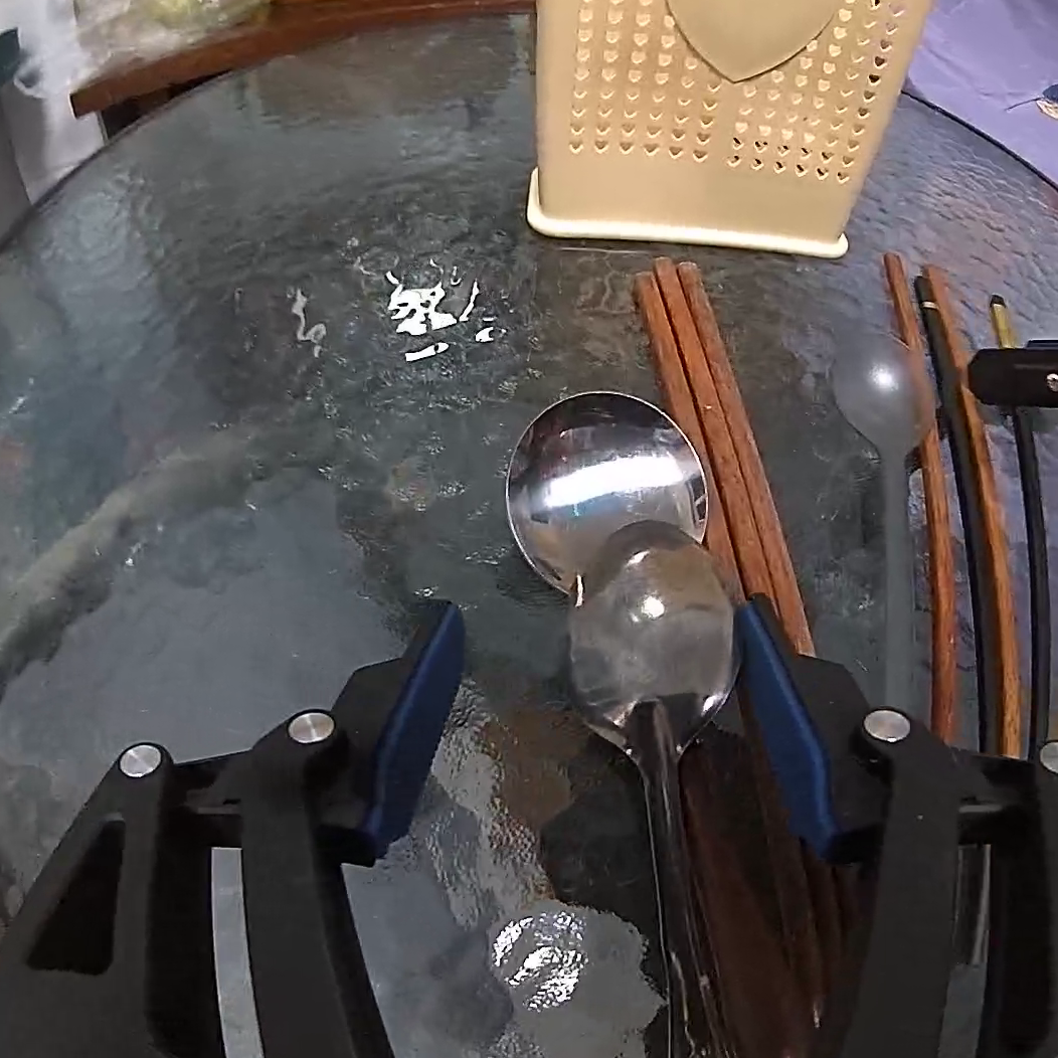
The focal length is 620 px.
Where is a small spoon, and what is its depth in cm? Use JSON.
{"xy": [652, 638], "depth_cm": 10.3}
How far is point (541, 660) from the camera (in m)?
0.130
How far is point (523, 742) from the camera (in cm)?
11.8
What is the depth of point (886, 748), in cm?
6.9
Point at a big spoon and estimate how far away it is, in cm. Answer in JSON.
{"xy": [604, 487], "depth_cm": 13.2}
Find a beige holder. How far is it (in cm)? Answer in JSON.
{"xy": [725, 44], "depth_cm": 16.7}
